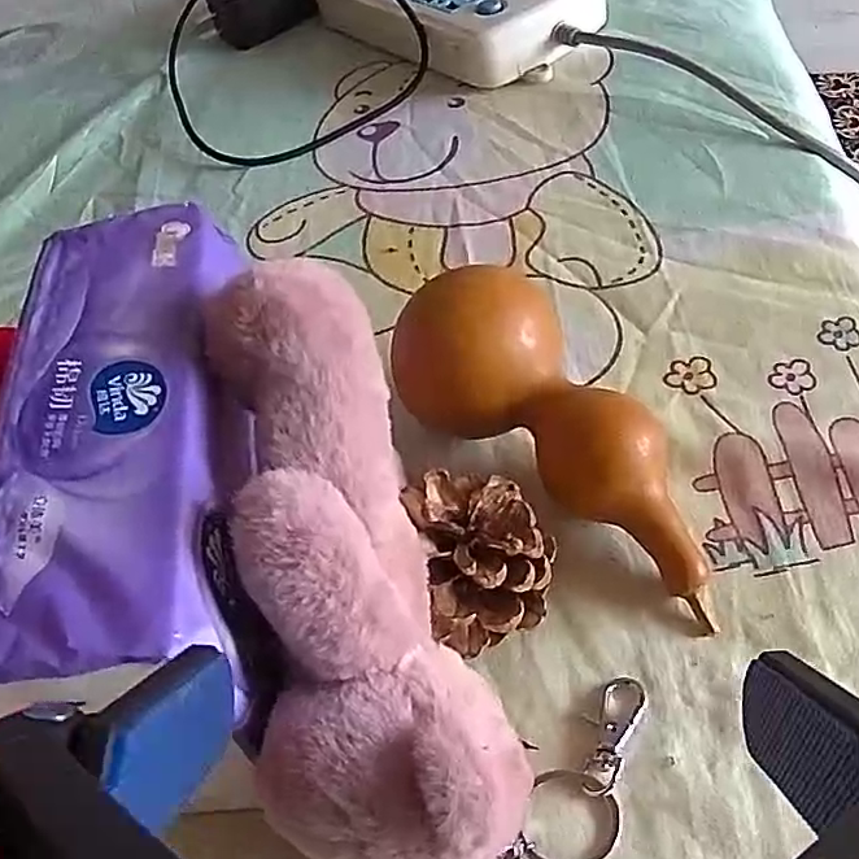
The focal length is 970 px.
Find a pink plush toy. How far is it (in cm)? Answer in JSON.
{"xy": [395, 766], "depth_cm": 18.9}
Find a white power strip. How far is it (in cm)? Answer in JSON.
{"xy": [488, 4], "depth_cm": 44.0}
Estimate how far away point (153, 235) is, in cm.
26.0
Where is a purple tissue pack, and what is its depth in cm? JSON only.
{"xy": [99, 561], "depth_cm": 19.3}
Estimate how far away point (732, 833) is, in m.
0.23
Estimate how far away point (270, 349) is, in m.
0.22
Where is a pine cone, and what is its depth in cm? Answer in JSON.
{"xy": [488, 572], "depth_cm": 25.0}
